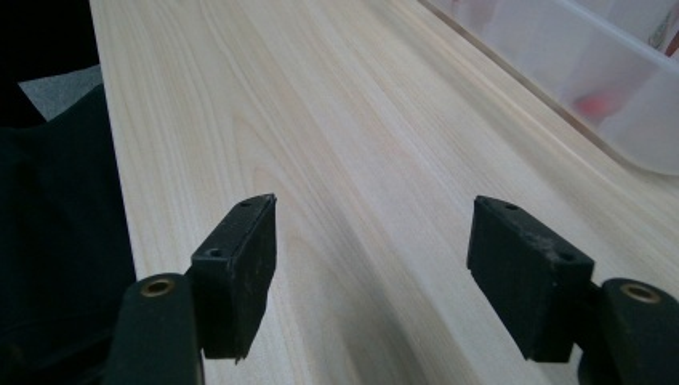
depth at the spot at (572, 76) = 142mm
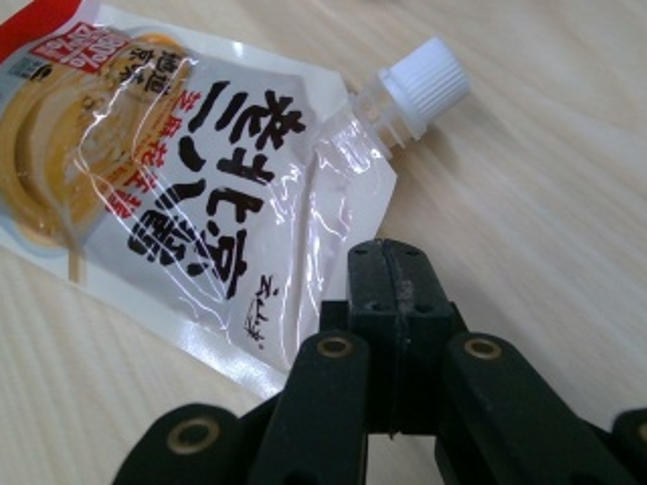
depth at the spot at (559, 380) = 104mm
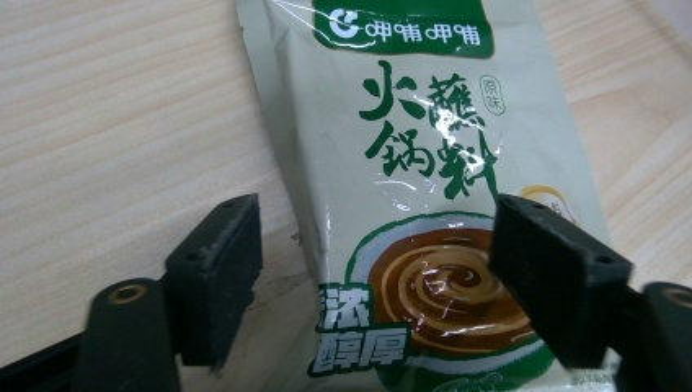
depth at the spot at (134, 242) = 111mm
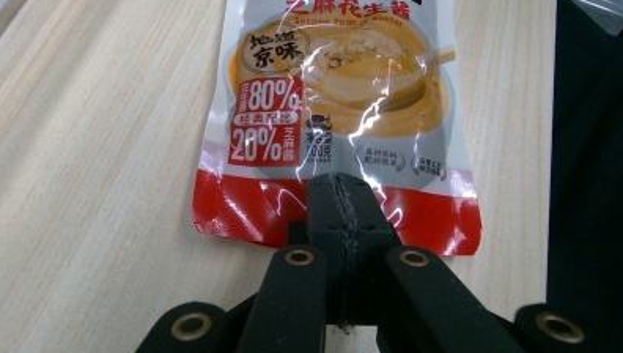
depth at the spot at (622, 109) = 212mm
